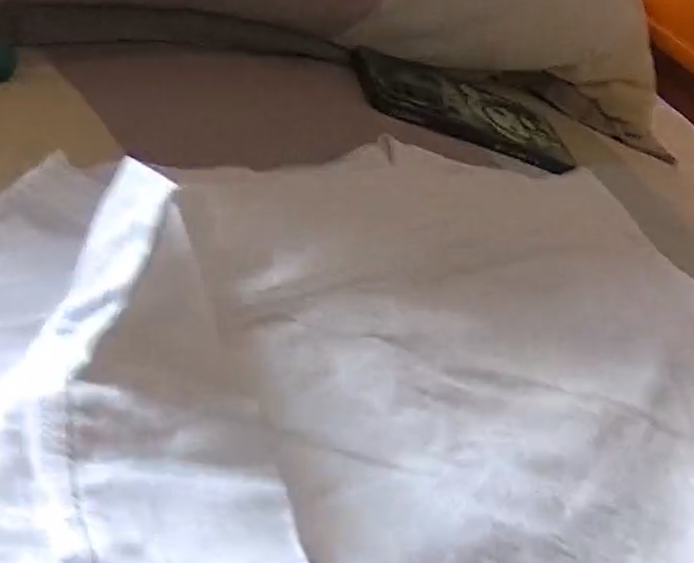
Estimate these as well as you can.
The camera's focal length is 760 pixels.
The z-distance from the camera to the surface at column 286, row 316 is 28 centimetres.
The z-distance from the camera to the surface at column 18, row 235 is 27 centimetres.
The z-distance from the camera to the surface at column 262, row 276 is 29 centimetres.
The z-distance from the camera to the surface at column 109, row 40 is 41 centimetres.
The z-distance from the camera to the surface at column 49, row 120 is 33 centimetres.
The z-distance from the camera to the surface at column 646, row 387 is 34 centimetres.
